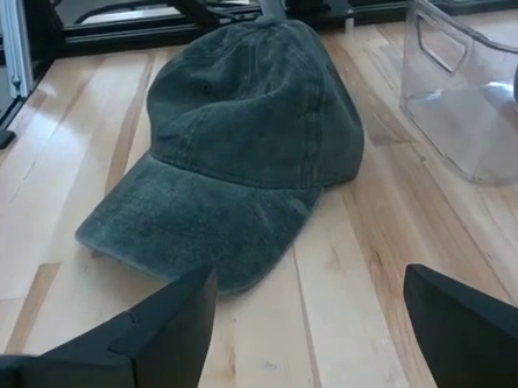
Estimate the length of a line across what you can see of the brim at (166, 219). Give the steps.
Physical size ≈ 13.4 cm
Edges: (96, 206), (290, 244)
Size in the image = sqrt((290 - 96)^2 + (244 - 206)^2) = 198 px
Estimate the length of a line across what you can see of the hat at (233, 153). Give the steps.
Physical size ≈ 14.6 cm
Edges: (148, 110), (318, 197)
Size in the image = sqrt((318 - 148)^2 + (197 - 110)^2) = 191 px
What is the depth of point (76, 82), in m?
0.470
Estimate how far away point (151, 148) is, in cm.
28.1
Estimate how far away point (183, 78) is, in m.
0.295
